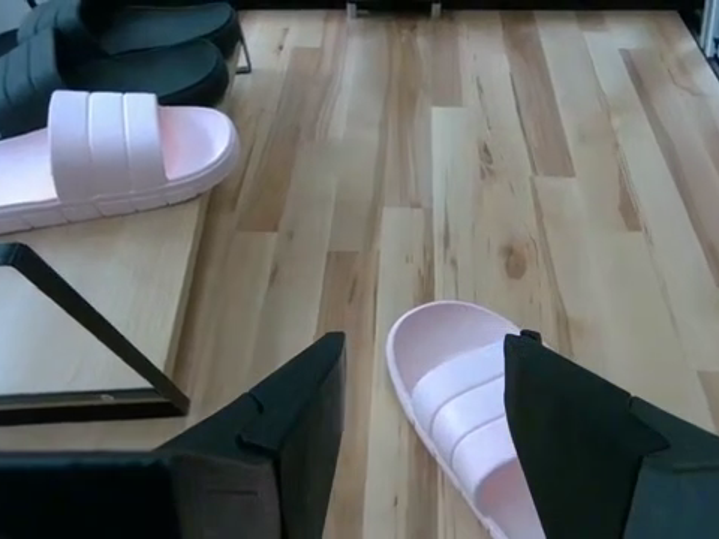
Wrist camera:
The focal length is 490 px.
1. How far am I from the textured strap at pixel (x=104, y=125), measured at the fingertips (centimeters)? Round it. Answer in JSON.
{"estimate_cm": 34}
